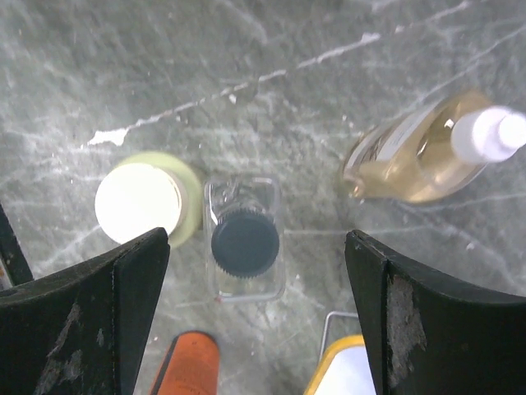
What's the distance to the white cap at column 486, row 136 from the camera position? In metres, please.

0.173m

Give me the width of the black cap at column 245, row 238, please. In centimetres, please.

3.4cm

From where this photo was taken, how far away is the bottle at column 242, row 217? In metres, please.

0.164m

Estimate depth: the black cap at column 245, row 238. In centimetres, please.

16.4cm

